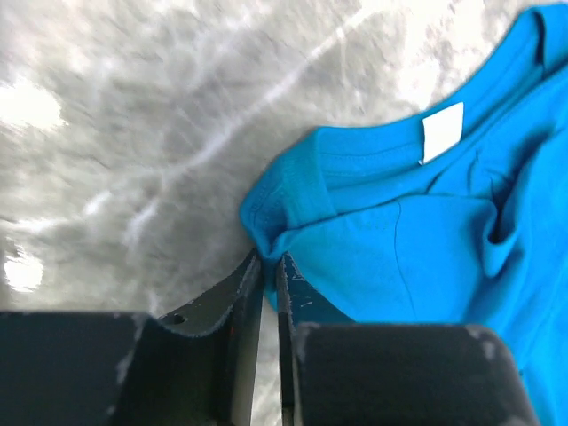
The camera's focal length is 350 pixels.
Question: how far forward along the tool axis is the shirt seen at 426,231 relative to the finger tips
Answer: 33 millimeters along the approach axis.

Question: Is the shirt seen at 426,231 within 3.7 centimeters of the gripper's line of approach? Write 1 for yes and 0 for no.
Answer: 0

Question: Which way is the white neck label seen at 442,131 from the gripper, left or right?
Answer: I'm going with right.

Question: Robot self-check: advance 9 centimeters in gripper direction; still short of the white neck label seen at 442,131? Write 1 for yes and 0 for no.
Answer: 0

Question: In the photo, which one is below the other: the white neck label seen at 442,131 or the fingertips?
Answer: In the photo, the fingertips are below the white neck label seen at 442,131.

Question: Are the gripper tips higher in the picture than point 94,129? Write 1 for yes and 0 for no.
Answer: 0.

